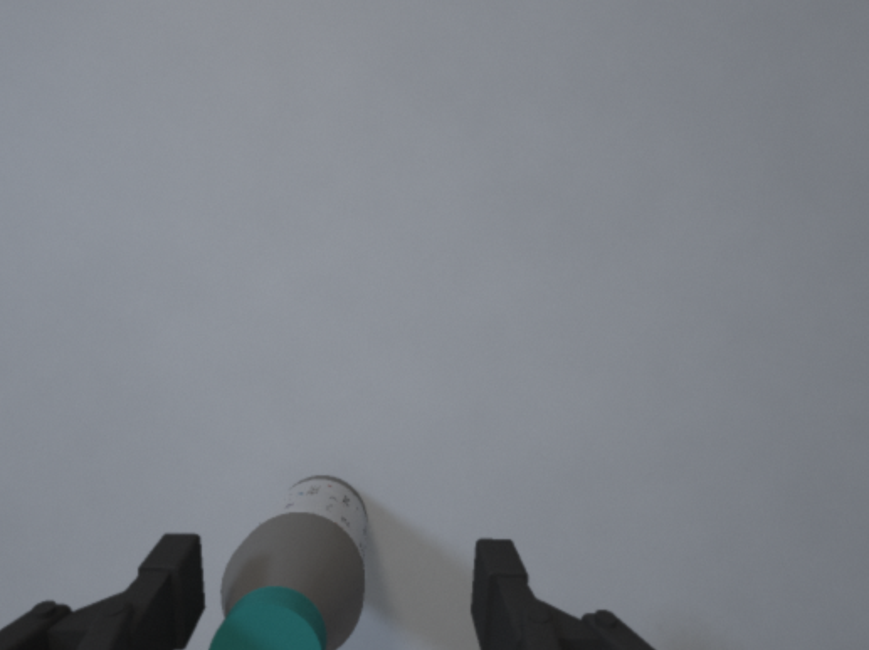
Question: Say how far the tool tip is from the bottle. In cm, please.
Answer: 2.2 cm

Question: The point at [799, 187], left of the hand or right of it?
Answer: Right

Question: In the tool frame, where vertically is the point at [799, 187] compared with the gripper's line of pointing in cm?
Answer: 12.9 cm up

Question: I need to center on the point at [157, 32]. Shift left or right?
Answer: Left

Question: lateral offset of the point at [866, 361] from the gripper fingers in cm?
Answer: 29.0 cm right

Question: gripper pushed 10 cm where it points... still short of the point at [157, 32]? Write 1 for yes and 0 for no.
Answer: 1

